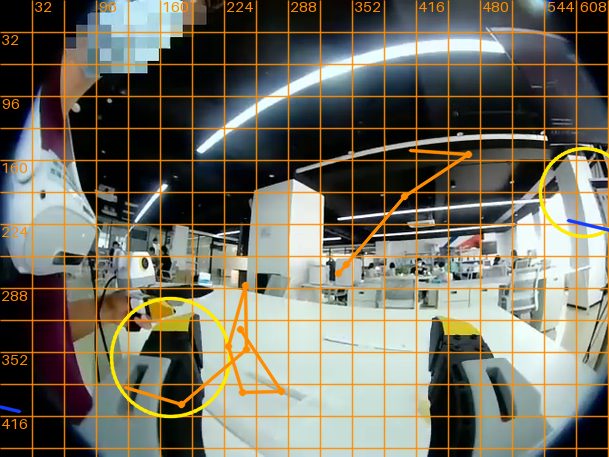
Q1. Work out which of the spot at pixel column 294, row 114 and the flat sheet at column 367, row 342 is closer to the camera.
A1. The flat sheet at column 367, row 342.

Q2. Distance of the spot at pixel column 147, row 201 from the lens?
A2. Around 4.28 m.

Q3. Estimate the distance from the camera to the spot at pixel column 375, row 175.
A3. Around 3.58 m.

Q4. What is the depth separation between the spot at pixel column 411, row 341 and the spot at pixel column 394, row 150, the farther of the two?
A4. Around 2.31 m.

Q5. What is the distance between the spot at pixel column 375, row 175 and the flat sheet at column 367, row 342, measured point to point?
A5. Around 3.48 m.

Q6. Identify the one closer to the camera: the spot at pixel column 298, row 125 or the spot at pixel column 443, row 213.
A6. The spot at pixel column 298, row 125.

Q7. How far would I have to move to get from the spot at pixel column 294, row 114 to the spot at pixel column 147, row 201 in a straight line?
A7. Around 5.09 m.

